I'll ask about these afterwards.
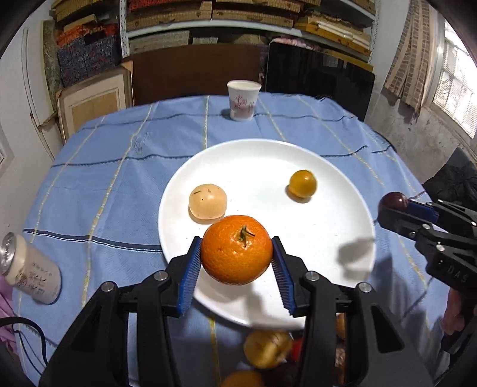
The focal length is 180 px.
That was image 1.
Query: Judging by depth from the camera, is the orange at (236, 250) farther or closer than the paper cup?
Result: closer
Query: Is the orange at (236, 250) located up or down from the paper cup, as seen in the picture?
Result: down
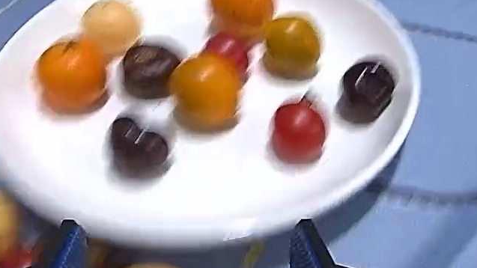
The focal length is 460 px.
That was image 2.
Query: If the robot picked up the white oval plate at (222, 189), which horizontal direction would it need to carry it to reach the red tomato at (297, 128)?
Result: right
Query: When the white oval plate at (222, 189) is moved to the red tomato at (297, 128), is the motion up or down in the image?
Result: up
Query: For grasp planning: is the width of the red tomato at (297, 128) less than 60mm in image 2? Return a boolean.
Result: true
